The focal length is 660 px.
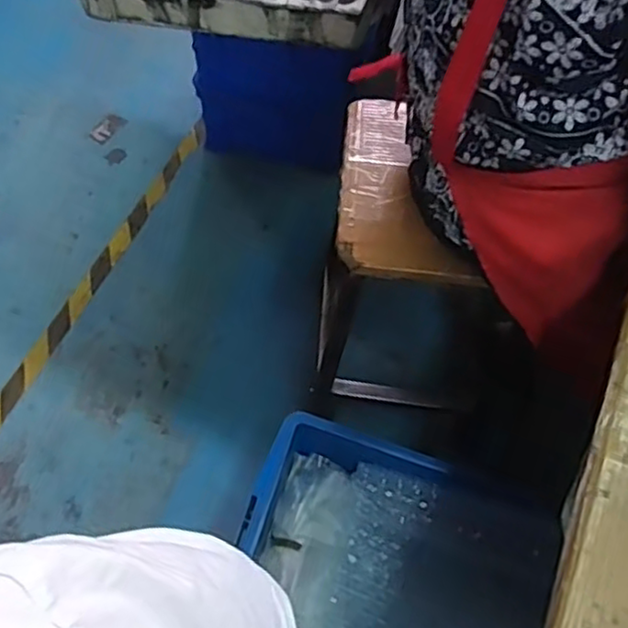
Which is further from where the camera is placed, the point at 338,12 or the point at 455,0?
the point at 338,12

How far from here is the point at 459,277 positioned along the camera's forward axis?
0.80 metres

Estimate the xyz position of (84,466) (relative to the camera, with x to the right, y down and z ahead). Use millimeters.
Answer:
(-420, 275, 1202)

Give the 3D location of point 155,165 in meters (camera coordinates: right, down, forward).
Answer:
(-0.377, -0.354, 1.512)

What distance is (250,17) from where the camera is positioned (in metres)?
1.10

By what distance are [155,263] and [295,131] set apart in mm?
409

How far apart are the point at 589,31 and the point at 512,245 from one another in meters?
0.28

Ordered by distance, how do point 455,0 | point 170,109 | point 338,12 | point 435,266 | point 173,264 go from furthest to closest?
point 170,109 → point 173,264 → point 338,12 → point 435,266 → point 455,0

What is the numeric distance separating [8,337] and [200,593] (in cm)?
119.3

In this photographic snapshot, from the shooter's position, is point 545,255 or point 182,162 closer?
point 545,255

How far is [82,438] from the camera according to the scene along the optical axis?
122.1cm

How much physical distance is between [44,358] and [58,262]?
22.1cm

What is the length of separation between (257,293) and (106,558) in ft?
3.75

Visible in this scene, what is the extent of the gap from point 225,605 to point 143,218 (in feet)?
4.16

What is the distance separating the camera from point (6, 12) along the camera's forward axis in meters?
1.72

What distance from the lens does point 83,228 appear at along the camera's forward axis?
4.668 feet

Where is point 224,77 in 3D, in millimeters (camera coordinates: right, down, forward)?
(-188, -496, 1329)

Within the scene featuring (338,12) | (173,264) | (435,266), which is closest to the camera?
(435,266)

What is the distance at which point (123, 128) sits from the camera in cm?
156.5

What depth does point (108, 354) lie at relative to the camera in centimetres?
128.9

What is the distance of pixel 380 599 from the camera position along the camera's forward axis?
2.915 feet

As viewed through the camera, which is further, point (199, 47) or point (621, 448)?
point (199, 47)

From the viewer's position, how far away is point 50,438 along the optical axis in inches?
47.55
